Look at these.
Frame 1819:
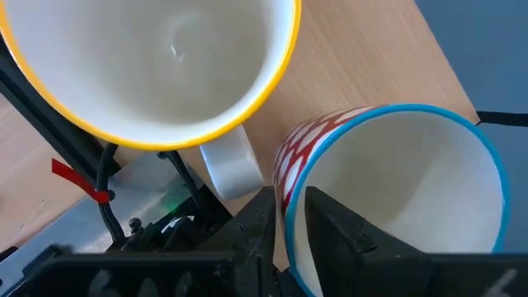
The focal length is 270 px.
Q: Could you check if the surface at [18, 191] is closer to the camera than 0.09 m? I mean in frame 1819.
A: No
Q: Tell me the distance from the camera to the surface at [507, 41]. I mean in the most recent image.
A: 0.242 m
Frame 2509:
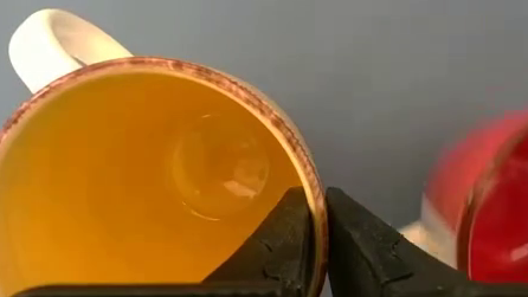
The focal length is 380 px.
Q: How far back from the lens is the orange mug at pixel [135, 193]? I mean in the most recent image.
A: 0.137 m
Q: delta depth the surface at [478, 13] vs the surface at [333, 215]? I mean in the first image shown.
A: 0.156 m
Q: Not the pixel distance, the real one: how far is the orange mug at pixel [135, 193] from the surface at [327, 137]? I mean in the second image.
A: 0.108 m
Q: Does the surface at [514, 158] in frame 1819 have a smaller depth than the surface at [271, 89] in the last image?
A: No
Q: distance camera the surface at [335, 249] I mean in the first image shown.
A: 0.071 m
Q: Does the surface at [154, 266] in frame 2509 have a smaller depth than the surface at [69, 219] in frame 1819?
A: Yes
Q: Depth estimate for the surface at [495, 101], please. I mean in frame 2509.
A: 0.189 m
